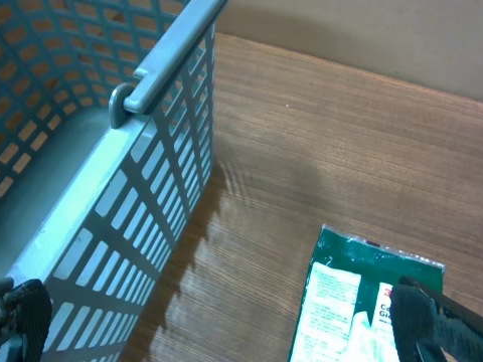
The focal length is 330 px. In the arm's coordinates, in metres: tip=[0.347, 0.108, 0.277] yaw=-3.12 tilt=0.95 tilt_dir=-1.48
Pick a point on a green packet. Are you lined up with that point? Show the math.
Green packet: at (357, 266)
Spot straight below the gripper: (245, 340)
Gap right in the image ≈ 0.125 m
Gap up in the image ≈ 0.074 m
Image right, in the arm's axes = (cos(yaw), sin(yaw)) = (cos(-3.12), sin(-3.12)) = (-1.000, -0.022)
Image up, in the arm's axes = (-sin(yaw), cos(yaw)) = (0.022, -1.000)
Move = gap right × image right + gap up × image up = 0.125 × (-1.000, -0.022) + 0.074 × (0.022, -1.000) = (-0.123, -0.077) m
Target = tip + move = (0.347, 0.108) + (-0.123, -0.077) = (0.224, 0.031) m
Distance to move = √((-0.123)² + (-0.077)²) = 0.145 m
Lined up (within 0.02 m)? 0.145 ≥ 0.02, so no
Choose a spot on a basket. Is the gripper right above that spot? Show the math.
Basket: at (55, 167)
Spot straight below the gripper: (245, 340)
Gap right in the image ≈ -0.249 m
Gap up in the image ≈ 0.206 m
Image right, in the arm's axes = (cos(yaw), sin(yaw)) = (cos(-3.12), sin(-3.12)) = (-1.000, -0.022)
Image up, in the arm's axes = (-sin(yaw), cos(yaw)) = (0.022, -1.000)
Move = gap right × image right + gap up × image up = -0.249 × (-1.000, -0.022) + 0.206 × (0.022, -1.000) = (0.254, -0.201) m
Target = tip + move = (0.347, 0.108) + (0.254, -0.201) = (0.601, -0.093) m
Distance to move = √(0.254² + (-0.201)²) = 0.324 m
Lined up (within 0.02 m)? 0.324 ≥ 0.02, so no
